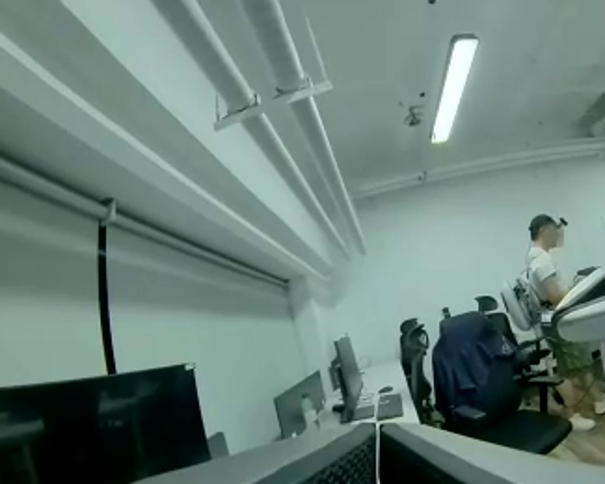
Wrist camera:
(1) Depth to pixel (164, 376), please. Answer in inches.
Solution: 18.1 inches
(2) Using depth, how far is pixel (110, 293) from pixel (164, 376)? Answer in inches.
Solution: 22.2 inches
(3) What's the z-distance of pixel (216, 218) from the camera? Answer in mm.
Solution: 1286 millimeters
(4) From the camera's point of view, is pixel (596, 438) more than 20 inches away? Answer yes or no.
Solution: yes
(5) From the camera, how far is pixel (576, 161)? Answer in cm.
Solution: 292.3 centimeters
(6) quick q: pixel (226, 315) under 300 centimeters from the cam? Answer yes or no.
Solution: yes
